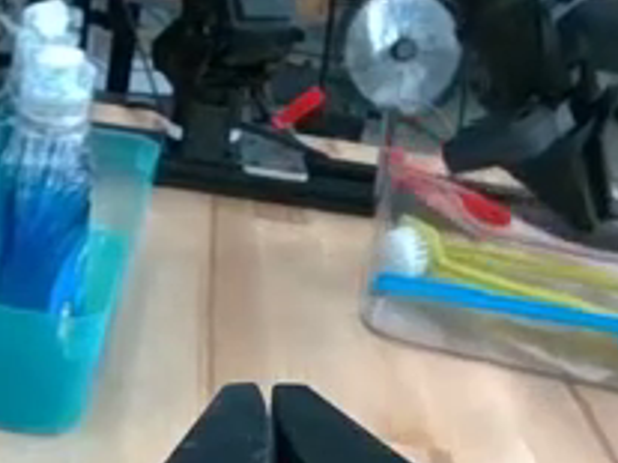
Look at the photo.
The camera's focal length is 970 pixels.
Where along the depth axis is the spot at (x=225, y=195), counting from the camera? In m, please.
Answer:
I'd estimate 0.746 metres.
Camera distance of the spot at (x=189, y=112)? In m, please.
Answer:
The spot at (x=189, y=112) sits about 0.737 metres away.
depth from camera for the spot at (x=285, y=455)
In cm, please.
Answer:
Looks like 9.1 centimetres.
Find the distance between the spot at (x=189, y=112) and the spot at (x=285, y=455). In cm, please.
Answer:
Around 66.1 centimetres, point to point.
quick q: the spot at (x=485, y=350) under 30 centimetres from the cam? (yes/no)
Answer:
no
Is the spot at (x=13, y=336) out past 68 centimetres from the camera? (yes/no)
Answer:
no
